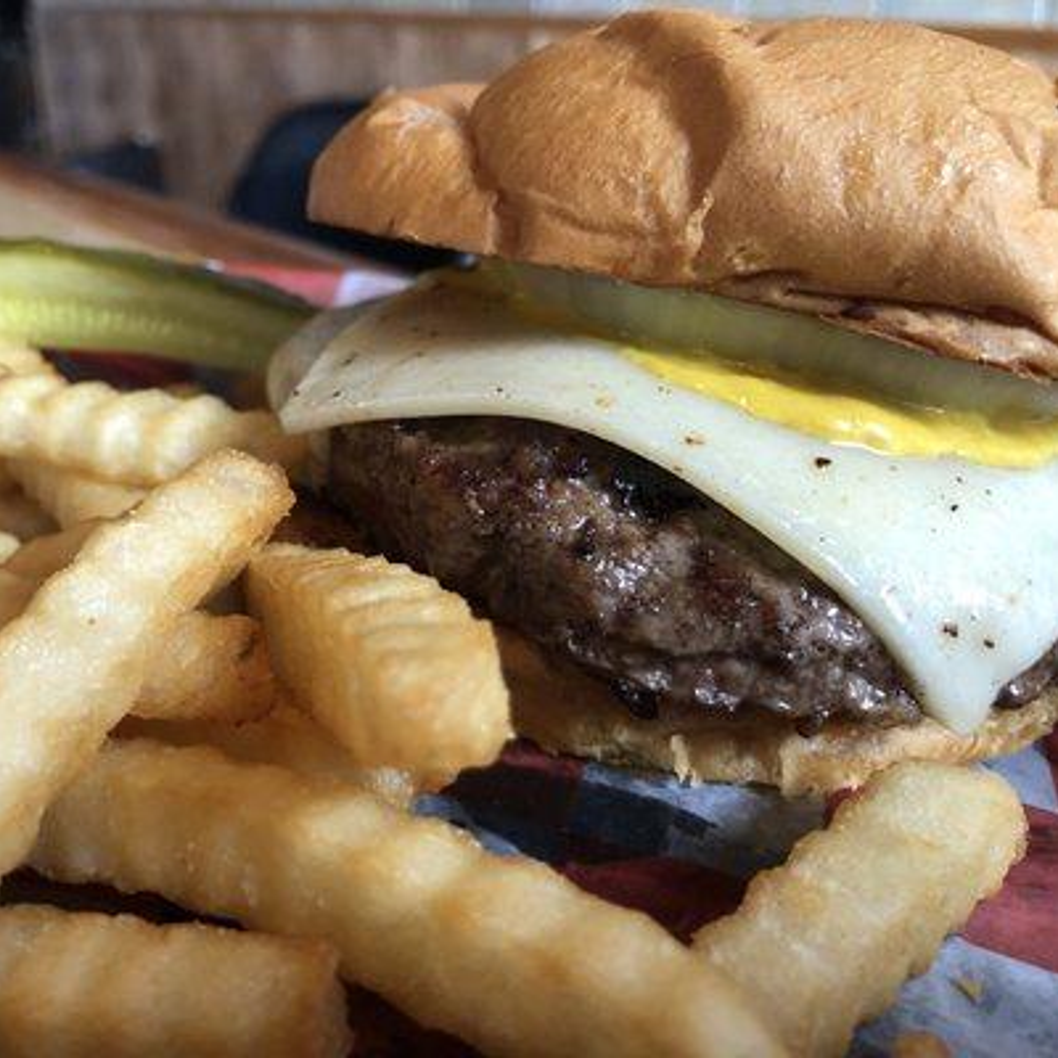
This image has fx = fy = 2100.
the grilled burger patty at pixel (620,572) depth value (centimetres) = 24.8
the bottom bun at pixel (739,739) distance from the grilled burger patty at pixel (620,572) (centimetres) = 2.9
the spot at (683,686)–the spot at (720,54) distance (centimetres) = 7.4
the bottom bun at pixel (739,739) distance to camera (centimetres) = 26.0
sensor-to-spot at (720,54) distance (centimetres) = 24.6
point-to-point distance the spot at (969,252)–the spot at (509,535) (centimetres) = 6.2
the spot at (969,252) z distance from camera (centimetres) = 23.3
estimated depth of the spot at (509,535) (centimetres) = 25.4
